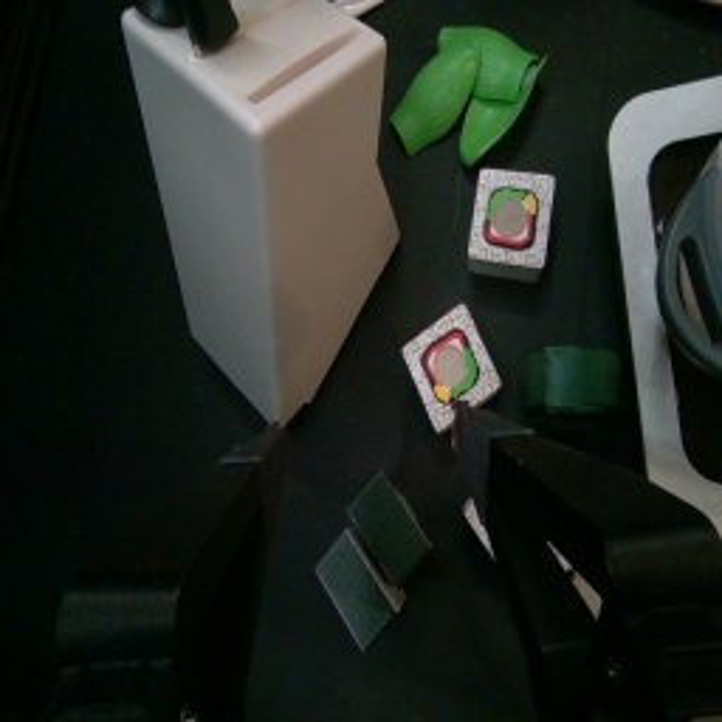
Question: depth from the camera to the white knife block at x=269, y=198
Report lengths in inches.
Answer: 5.9in from the camera.

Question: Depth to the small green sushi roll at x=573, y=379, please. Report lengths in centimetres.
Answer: It's about 18.8cm away.

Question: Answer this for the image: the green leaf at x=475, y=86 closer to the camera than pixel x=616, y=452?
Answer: No.

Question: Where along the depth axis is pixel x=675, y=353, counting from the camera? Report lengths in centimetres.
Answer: Maybe 18.9cm.

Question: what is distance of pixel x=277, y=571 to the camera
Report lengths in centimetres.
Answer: Maybe 25.2cm.

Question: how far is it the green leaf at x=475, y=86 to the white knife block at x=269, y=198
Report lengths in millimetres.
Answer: Somewhere around 165mm.

